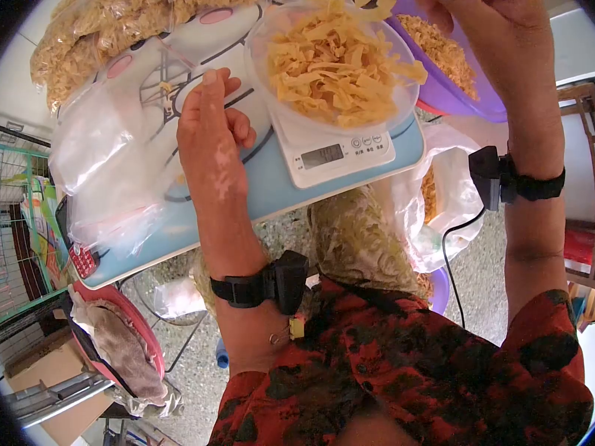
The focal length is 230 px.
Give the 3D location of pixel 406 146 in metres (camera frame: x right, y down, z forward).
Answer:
(0.149, -0.106, 0.280)

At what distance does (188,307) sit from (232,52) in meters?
0.75

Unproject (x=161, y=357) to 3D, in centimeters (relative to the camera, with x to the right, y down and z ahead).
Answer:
(-29.5, 28.4, 36.2)

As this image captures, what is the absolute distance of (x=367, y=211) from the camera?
345 millimetres

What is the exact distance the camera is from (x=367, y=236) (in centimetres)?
34.9

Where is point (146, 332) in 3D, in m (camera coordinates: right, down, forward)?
(-0.298, 0.213, 0.338)

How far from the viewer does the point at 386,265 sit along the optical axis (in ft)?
1.16

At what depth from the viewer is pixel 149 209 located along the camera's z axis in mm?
235

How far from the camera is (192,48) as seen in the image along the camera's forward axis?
245 millimetres

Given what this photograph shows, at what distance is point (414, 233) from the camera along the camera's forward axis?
0.42 meters

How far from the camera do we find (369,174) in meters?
0.27

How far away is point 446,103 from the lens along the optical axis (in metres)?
0.30

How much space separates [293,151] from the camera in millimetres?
243

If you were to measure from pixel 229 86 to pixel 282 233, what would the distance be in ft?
2.04
